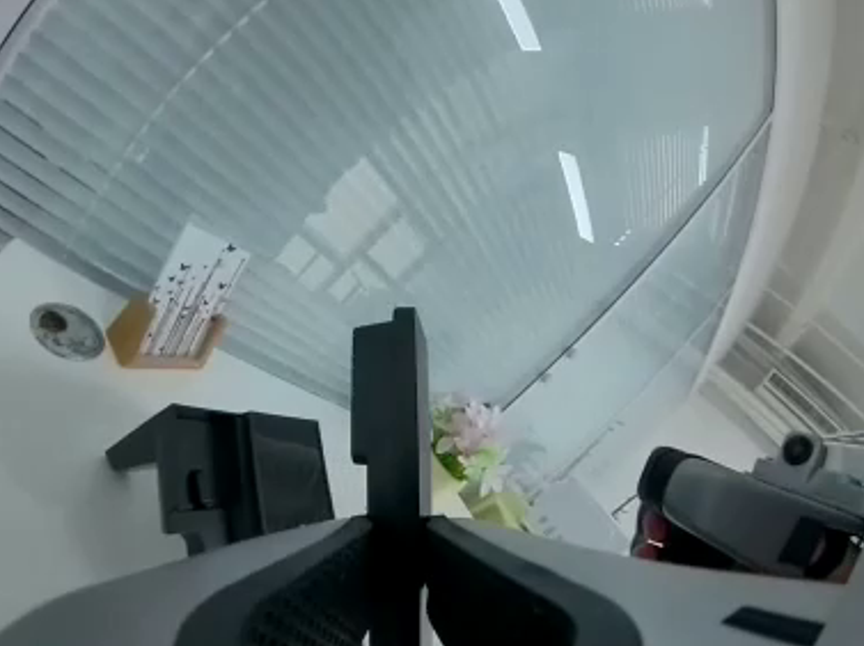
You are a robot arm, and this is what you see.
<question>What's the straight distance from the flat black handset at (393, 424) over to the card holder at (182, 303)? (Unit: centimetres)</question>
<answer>~27 cm</answer>
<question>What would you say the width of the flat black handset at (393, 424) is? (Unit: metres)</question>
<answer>That'd be about 0.03 m.</answer>
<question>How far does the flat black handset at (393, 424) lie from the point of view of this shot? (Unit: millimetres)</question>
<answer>It's roughly 113 mm from the lens.</answer>
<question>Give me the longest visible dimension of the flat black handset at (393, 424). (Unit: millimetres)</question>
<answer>It measures roughly 67 mm.</answer>
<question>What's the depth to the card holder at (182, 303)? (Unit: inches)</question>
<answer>I'd say 11 in.</answer>
